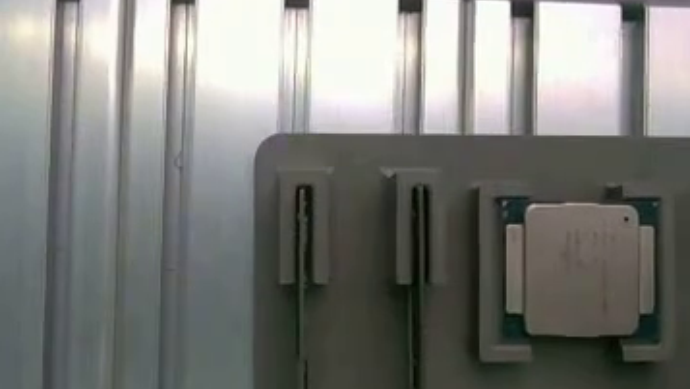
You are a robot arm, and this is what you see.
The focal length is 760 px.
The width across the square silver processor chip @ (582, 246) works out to 3.7 centimetres.
